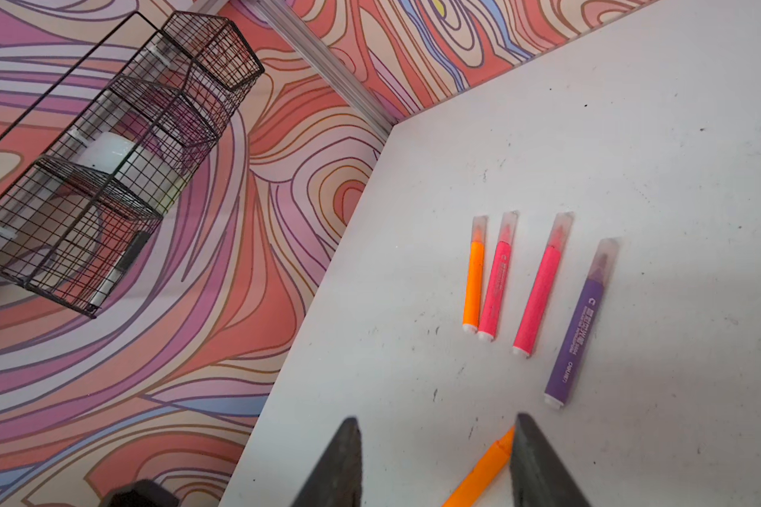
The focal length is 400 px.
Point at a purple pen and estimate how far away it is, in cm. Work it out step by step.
Position in the image: (564, 375)
Edges: (552, 407), (613, 238)
Size in the image = sqrt((613 - 552)**2 + (407 - 238)**2) = 180 px
Real size ~ 14.4 cm
Distance from the camera = focal length * real size / size in the image = 400 * 14.4 / 180 = 32.0 cm
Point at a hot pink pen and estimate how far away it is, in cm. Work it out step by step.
Position in the image: (556, 242)
Edges: (520, 355), (564, 213)
Size in the image = sqrt((564 - 520)**2 + (355 - 213)**2) = 149 px
Real size ~ 13.8 cm
Distance from the camera = focal length * real size / size in the image = 400 * 13.8 / 149 = 37.0 cm
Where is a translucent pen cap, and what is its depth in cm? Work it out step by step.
Position in the image: (608, 246)
Edges: (597, 281), (611, 238)
Size in the image = sqrt((611 - 597)**2 + (281 - 238)**2) = 45 px
Real size ~ 4.1 cm
Distance from the camera = focal length * real size / size in the image = 400 * 4.1 / 45 = 36.4 cm
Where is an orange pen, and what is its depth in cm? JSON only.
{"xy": [481, 219], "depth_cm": 48.4}
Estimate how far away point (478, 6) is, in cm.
62.4
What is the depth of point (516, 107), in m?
0.574
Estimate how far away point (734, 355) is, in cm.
25.3
